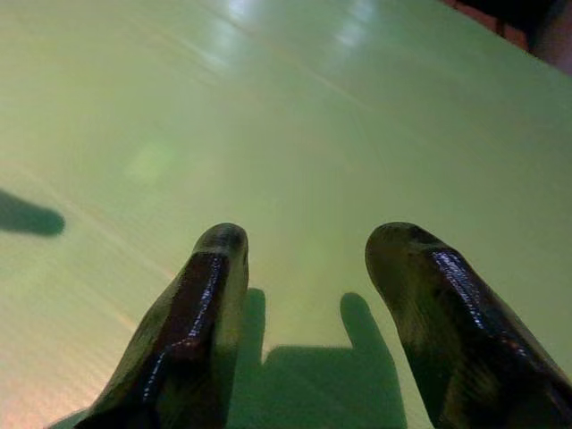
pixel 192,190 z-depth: 171 mm
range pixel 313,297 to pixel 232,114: 117 mm
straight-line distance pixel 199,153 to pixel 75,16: 131 mm
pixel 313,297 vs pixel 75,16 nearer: pixel 313,297
